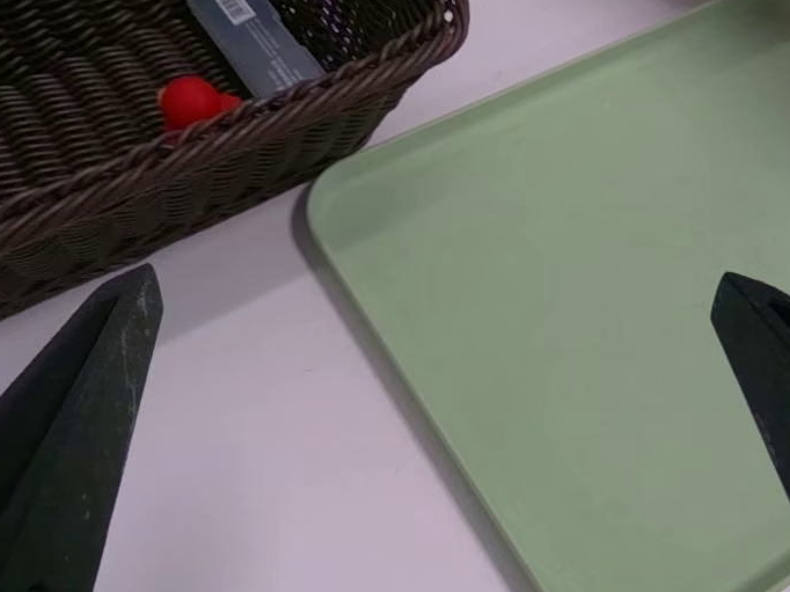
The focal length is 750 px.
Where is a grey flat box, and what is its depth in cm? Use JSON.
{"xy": [249, 30], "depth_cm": 39.6}
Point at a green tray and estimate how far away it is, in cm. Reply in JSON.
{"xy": [678, 240], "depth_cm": 37.8}
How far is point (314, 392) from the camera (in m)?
0.337
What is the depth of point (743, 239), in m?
0.379
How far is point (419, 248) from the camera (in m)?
0.371
